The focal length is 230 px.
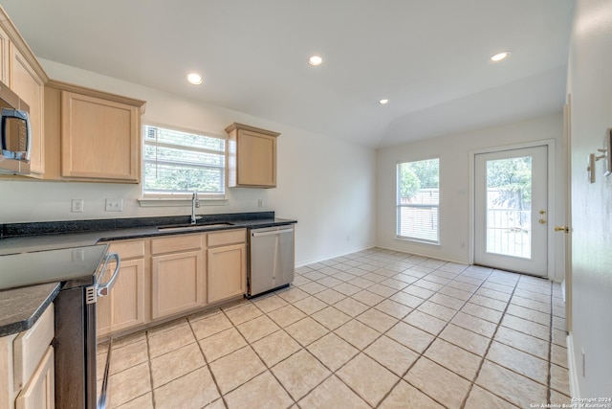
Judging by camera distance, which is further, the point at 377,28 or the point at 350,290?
the point at 350,290

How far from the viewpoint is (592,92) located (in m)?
1.05

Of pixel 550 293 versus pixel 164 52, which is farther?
pixel 550 293

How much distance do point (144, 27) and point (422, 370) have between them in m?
3.55

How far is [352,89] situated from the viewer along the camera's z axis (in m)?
3.13

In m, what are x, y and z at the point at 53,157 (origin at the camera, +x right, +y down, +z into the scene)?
(-2.11, -0.39, 1.88)

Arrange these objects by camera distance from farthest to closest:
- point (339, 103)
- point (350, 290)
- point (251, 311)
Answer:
point (339, 103) > point (350, 290) > point (251, 311)

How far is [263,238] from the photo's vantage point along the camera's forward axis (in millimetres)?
2770

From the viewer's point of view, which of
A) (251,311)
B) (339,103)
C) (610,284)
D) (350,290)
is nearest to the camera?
(610,284)

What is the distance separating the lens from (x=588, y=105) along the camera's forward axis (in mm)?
1127

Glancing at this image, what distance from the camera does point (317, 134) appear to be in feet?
13.7

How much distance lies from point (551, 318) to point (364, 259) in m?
2.51

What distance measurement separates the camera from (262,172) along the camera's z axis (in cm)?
314

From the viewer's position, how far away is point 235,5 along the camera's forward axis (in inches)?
72.2

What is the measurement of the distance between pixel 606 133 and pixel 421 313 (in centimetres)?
215

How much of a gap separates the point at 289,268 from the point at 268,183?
1.21 meters

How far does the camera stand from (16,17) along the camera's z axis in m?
1.78

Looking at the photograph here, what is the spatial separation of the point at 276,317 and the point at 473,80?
3.67 metres

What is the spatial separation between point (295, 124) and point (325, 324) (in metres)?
3.00

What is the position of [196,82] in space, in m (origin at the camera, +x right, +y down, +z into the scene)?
(-1.27, -1.41, 2.61)

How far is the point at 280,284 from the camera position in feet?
9.59

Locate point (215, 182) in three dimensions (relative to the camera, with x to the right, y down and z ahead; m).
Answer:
(-1.24, -0.30, 3.08)

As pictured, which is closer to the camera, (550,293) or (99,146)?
(99,146)
